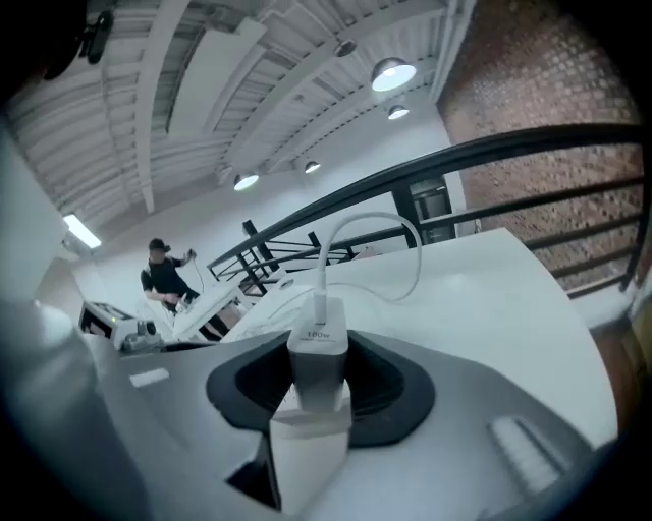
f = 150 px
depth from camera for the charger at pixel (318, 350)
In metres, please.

approx. 0.077 metres

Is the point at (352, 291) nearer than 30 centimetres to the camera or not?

no

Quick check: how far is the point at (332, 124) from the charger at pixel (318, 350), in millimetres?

approx. 5644 millimetres

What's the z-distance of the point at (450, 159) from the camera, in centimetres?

approx. 34.4 centimetres

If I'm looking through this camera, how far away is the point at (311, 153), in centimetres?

approx. 501.4 centimetres

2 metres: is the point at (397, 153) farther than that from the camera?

yes

